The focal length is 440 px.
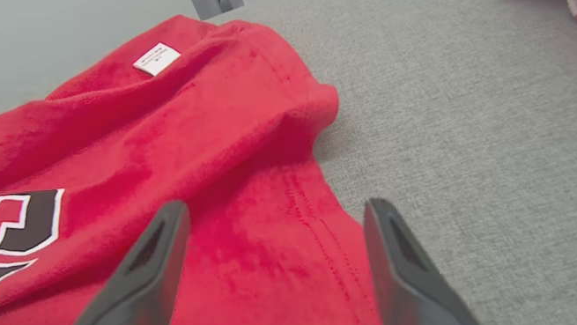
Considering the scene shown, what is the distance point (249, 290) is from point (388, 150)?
81mm

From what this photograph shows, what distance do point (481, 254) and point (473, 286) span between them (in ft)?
0.039

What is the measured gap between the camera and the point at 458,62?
0.686 ft

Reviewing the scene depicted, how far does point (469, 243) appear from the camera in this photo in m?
0.147

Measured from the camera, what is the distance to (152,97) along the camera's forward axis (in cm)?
24.7

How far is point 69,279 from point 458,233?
0.142 m

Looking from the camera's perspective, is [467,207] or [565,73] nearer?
[467,207]

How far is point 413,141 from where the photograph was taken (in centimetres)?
18.3

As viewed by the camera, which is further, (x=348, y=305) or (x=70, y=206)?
(x=70, y=206)

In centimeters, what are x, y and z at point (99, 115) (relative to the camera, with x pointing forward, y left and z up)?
(24.0, 10.7, 2.6)

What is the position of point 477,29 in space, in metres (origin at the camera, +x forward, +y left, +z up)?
(0.224, -0.097, 0.068)

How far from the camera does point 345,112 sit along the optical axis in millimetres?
207

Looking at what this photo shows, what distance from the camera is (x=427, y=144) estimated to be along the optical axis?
179 millimetres

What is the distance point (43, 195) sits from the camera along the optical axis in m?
0.199

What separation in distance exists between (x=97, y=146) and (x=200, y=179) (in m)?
0.105

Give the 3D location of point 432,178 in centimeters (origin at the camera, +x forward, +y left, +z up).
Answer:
(16.8, -5.4, -0.6)

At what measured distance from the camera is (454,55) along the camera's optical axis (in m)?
0.214

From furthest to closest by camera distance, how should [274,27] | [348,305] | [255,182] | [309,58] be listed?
[274,27], [309,58], [255,182], [348,305]

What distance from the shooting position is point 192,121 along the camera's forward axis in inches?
8.68

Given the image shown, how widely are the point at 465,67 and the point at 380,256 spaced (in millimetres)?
145

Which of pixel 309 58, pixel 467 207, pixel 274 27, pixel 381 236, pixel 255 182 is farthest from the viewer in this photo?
pixel 274 27

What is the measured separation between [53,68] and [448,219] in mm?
658
